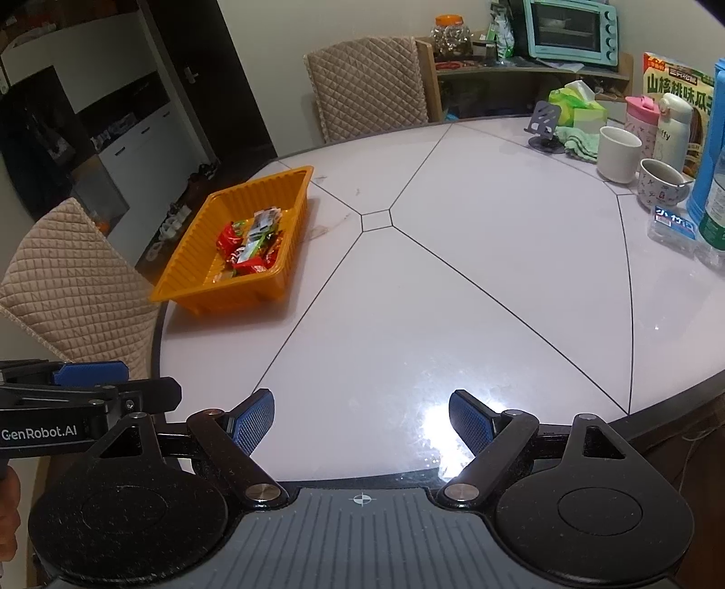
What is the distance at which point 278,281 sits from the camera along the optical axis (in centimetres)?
40.6

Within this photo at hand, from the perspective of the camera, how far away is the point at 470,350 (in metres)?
0.332

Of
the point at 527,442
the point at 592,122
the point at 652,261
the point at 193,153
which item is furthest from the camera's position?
the point at 193,153

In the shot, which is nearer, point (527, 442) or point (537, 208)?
point (527, 442)

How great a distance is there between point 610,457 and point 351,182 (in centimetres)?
60.9

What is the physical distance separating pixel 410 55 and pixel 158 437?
1385 mm

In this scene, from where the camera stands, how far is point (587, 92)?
1.608 ft

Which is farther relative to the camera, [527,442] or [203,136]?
[203,136]

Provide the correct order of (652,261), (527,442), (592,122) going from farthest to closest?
1. (592,122)
2. (652,261)
3. (527,442)

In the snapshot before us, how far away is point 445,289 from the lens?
38.8 centimetres

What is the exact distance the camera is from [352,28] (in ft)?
3.430

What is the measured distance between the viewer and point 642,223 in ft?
1.241

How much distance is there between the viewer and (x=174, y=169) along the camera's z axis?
7.957 feet

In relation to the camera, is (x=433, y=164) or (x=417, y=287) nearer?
(x=417, y=287)

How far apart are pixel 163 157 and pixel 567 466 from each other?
3105 millimetres

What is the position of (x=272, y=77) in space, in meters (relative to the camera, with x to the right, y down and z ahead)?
(-0.411, -1.069, 1.224)

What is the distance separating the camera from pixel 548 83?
1.024m

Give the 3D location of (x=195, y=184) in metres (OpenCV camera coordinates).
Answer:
(-1.478, -1.140, 2.578)

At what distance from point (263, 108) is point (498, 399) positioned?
1.608m

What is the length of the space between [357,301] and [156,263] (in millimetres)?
2189

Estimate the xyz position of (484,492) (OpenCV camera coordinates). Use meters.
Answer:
(0.024, 0.035, 0.057)

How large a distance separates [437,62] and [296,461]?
52.98 inches

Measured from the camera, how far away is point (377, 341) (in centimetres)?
36.5
